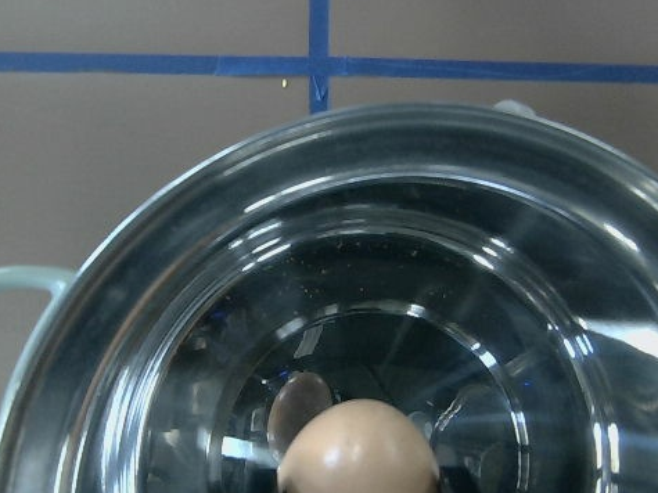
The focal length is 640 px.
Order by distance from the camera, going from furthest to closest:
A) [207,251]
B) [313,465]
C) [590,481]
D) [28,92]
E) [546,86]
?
1. [546,86]
2. [28,92]
3. [590,481]
4. [207,251]
5. [313,465]

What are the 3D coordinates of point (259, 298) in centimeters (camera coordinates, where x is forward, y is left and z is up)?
(25.6, 2.8, -2.1)

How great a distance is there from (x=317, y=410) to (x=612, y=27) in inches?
9.98

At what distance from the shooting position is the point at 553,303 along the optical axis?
0.246 metres

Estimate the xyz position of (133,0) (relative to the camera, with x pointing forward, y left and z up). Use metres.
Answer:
(0.313, 0.095, 0.119)

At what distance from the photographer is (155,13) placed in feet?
1.030

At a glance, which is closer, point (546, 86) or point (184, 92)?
point (184, 92)

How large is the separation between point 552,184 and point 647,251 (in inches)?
1.44

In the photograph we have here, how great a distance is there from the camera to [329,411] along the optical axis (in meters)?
0.165

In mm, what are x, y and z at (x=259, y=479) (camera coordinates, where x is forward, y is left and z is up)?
(147, 16, -54)

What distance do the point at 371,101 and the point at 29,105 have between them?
164 millimetres

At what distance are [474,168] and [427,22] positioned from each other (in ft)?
0.521

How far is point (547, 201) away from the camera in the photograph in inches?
8.10

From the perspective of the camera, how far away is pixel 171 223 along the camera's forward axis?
182 mm

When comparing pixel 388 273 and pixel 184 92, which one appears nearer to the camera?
pixel 388 273

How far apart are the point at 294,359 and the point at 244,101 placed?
0.424ft

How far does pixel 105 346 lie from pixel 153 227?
0.121ft

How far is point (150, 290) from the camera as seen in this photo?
18.6cm

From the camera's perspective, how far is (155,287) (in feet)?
0.616

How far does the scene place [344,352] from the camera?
0.275 meters

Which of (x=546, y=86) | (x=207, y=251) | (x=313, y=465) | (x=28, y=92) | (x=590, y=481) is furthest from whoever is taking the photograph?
(x=546, y=86)

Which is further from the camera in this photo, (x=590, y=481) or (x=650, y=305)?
(x=590, y=481)

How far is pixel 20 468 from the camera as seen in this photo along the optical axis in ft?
0.543
